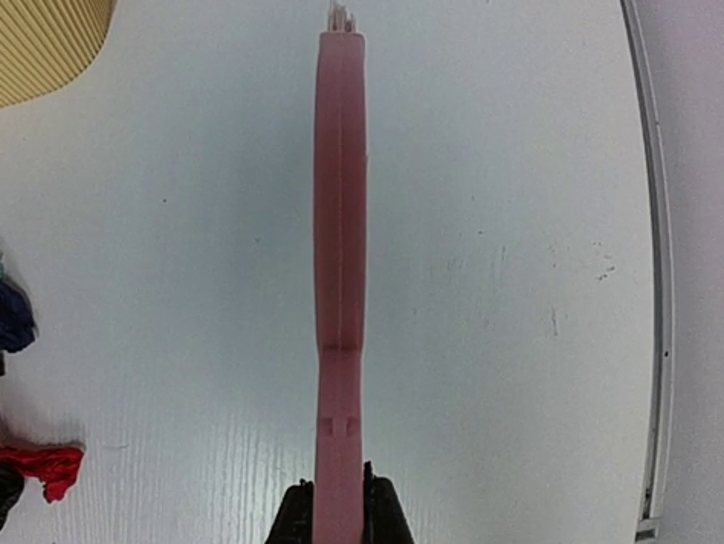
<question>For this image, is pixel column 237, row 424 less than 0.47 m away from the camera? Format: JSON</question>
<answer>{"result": true}</answer>
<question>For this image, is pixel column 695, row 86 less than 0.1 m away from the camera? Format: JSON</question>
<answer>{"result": false}</answer>
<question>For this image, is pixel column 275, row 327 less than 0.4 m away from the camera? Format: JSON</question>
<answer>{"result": true}</answer>
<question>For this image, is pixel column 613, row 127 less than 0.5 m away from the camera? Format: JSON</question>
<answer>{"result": true}</answer>
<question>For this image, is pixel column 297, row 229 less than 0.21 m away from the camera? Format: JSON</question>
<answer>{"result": false}</answer>
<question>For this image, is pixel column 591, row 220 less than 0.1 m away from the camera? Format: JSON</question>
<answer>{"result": false}</answer>
